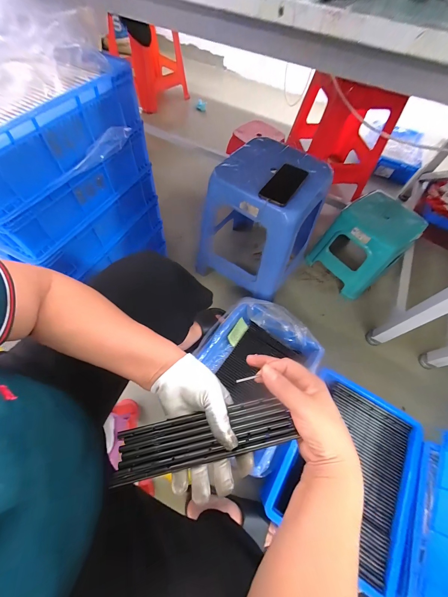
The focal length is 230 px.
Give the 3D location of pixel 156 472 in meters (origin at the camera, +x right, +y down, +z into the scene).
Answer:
(-0.076, 0.197, 0.265)

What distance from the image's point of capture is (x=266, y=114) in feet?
5.335

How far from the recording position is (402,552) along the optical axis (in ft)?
1.774

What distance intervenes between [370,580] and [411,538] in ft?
0.449

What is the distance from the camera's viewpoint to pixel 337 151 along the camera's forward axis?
4.236 feet

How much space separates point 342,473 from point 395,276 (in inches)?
34.88

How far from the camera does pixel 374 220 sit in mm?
782

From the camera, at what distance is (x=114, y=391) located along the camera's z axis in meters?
0.450

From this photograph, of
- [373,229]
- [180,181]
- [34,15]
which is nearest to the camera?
[34,15]

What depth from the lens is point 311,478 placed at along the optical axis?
23.6 centimetres

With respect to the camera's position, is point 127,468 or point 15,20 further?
point 15,20

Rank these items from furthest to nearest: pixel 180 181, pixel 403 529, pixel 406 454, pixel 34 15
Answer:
pixel 180 181, pixel 406 454, pixel 403 529, pixel 34 15

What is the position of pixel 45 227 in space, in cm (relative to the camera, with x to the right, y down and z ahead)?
(-35.8, -14.2, 46.7)

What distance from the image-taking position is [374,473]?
63.7 centimetres

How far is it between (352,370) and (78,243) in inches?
40.26

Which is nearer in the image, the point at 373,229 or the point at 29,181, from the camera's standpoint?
the point at 29,181

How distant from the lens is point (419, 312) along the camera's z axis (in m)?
0.681

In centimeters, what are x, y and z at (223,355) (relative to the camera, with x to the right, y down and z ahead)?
(-0.3, 19.8, 81.1)

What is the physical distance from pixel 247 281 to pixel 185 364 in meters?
0.581

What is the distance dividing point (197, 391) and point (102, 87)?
1.929 feet

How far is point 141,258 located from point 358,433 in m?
0.762

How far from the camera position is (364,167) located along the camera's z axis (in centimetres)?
109.9

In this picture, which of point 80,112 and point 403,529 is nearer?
point 80,112
